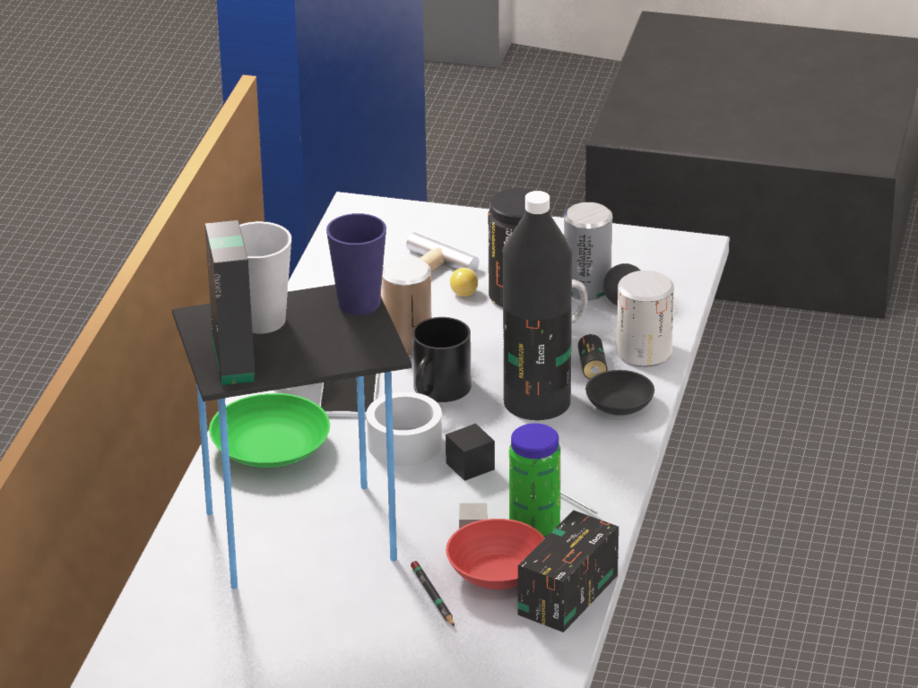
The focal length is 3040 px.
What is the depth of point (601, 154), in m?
5.728
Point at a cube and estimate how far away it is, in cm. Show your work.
Location: (470, 451)
Opposite edges: (446, 460), (494, 443)
Span in the image = √((494 - 446)² + (460 - 443)²) = 51 px
True span ≈ 6.8 cm
Depth = focal length · true span / span in the image = 3040 · 6.8 / 51 = 405.3 cm
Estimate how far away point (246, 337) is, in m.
3.461
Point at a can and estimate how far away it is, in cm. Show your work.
Location: (645, 318)
Opposite edges: (644, 366), (646, 271)
Span in the image = √((646 - 644)² + (366 - 271)²) = 95 px
True span ≈ 12.6 cm
Depth = focal length · true span / span in the image = 3040 · 12.6 / 95 = 403.2 cm
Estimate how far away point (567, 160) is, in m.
6.297
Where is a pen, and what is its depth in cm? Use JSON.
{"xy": [432, 592], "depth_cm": 362.7}
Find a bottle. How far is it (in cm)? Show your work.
Location: (537, 314)
Opposite edges: (503, 305), (571, 305)
Span in the image = 571 - 503 = 68 px
True span ≈ 8.7 cm
Depth = focal length · true span / span in the image = 3040 · 8.7 / 68 = 388.9 cm
